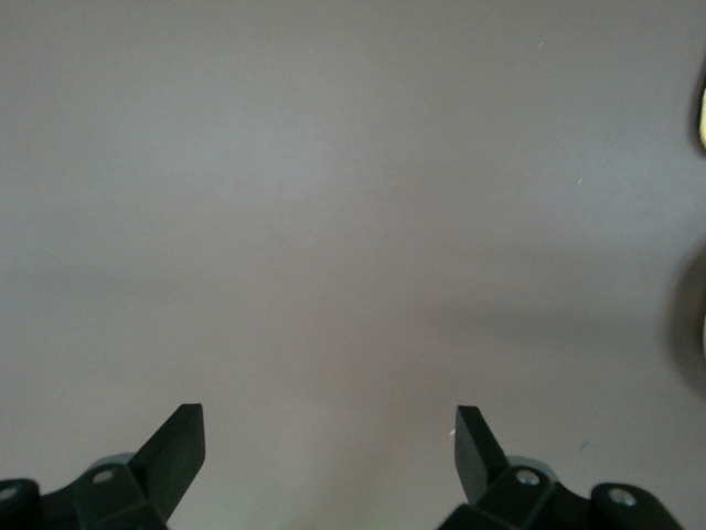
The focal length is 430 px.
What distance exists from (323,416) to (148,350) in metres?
0.289

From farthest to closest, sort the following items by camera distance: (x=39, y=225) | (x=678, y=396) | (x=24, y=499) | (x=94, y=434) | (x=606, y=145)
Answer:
(x=94, y=434) → (x=39, y=225) → (x=678, y=396) → (x=606, y=145) → (x=24, y=499)

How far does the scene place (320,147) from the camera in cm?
58.0

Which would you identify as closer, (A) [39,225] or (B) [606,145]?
(B) [606,145]

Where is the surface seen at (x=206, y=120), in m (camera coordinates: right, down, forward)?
(-0.207, -0.206, 0.589)

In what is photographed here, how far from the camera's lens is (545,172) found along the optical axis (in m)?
0.559

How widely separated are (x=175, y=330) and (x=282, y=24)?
45.9 cm

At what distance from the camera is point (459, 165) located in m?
0.567

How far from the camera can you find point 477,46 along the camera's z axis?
1.778 feet

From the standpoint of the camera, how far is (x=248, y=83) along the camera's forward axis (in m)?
0.575

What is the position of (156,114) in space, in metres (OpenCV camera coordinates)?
(-0.280, -0.217, 0.594)

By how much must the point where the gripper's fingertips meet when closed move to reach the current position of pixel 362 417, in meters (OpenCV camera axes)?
(0.019, 0.160, 0.476)

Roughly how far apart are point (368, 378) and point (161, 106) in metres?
0.485

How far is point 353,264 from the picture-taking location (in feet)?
1.973

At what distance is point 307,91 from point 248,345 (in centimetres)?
37.0

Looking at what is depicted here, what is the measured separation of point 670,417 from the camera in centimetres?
59.8

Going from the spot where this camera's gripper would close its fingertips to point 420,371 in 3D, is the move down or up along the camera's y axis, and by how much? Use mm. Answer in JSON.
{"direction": "down", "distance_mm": 85}

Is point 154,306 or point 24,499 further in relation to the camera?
point 154,306

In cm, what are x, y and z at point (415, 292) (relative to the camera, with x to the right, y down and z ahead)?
(8.2, 3.1, 60.0)

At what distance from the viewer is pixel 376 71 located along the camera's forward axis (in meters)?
0.557

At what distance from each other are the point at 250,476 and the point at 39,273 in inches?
17.92

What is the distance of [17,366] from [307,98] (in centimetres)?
62.4

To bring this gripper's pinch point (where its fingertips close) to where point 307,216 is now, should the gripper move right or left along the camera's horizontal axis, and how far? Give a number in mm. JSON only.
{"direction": "left", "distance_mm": 58}

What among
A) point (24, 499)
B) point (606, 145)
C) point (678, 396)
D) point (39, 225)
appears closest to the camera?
point (24, 499)

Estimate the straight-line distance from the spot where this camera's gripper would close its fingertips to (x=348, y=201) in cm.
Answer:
44.9

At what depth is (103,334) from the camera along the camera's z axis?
0.658 meters
